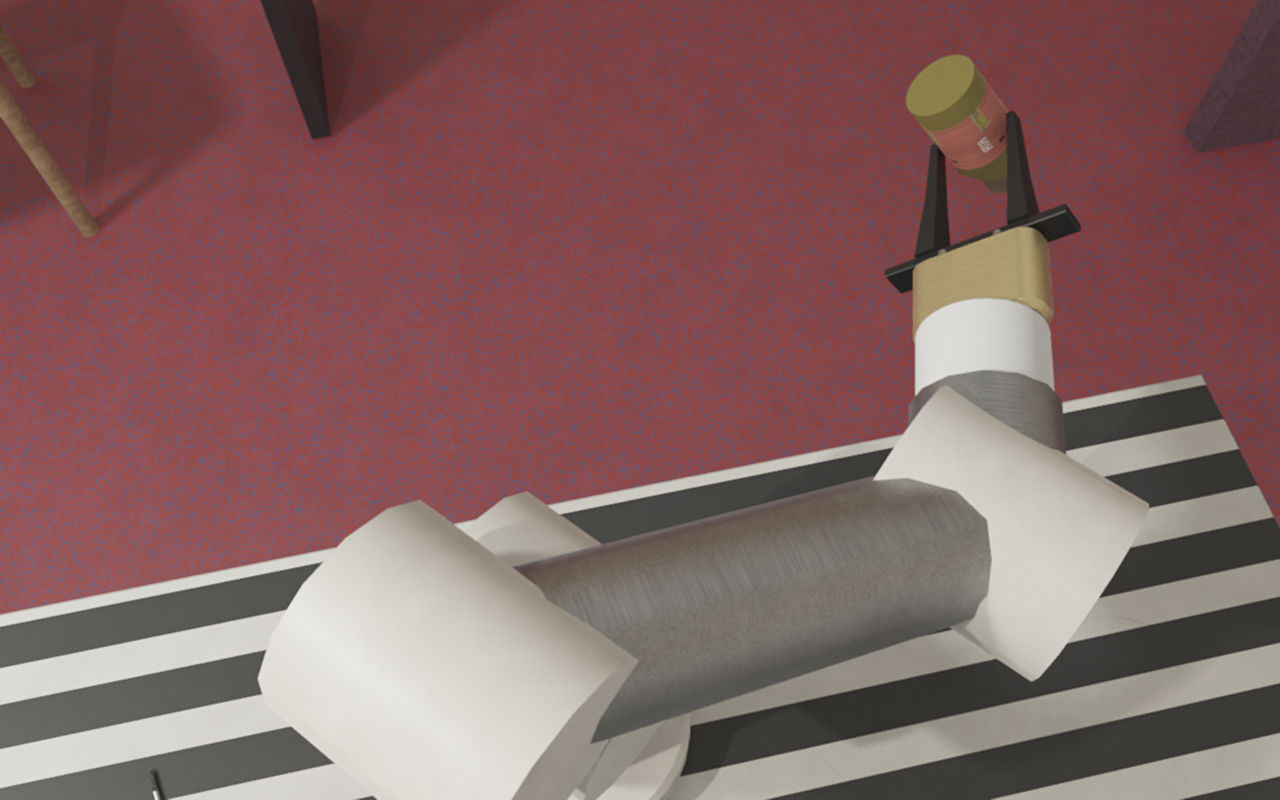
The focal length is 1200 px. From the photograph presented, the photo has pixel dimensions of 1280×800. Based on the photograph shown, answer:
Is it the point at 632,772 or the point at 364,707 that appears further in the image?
the point at 632,772

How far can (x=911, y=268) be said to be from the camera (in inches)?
28.05

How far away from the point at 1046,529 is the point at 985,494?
3.1cm

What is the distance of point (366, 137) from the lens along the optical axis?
2.07m

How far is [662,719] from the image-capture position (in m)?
0.50

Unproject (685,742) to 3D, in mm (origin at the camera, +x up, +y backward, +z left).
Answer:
(-201, -703, -27)

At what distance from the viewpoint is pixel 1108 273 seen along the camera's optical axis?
1.92 metres

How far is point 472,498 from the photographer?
5.707 feet

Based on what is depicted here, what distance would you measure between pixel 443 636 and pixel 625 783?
0.29 meters

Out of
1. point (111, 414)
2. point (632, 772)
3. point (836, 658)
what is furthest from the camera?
point (111, 414)

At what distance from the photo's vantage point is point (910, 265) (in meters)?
0.71

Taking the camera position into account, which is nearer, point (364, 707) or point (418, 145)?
point (364, 707)

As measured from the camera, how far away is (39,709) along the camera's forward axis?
749mm

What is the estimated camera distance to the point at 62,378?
1.84 meters

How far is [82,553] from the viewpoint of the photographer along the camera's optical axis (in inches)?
67.13

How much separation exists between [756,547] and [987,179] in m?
0.36

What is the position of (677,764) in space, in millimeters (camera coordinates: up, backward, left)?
(-212, -696, -22)

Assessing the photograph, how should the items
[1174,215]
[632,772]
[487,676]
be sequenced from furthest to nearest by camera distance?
[1174,215]
[632,772]
[487,676]

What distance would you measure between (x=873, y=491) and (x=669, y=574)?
0.386 feet

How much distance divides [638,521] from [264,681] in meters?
0.37

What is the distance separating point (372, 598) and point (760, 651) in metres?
0.16

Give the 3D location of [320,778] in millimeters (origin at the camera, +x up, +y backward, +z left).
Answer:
(-230, -727, 194)
